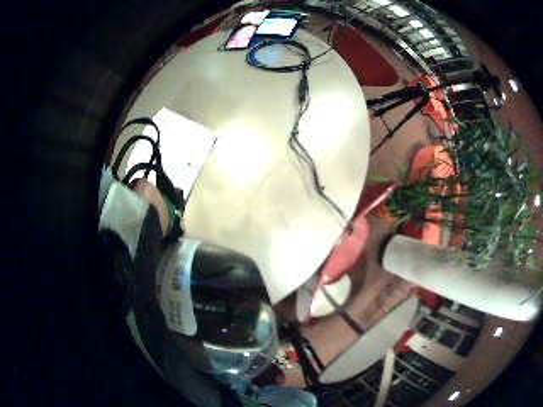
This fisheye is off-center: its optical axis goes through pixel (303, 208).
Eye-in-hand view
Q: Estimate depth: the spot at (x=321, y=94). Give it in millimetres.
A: I'd estimate 238 mm.
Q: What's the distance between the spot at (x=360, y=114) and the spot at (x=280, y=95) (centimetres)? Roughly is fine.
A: I get 23 cm.
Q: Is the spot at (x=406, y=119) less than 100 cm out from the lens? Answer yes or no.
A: Yes.
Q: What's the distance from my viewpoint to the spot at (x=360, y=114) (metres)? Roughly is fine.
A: It's about 0.29 m away.
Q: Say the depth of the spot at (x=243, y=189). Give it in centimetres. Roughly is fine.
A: Depth: 20 cm.
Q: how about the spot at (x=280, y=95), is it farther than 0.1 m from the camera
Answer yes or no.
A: Yes.
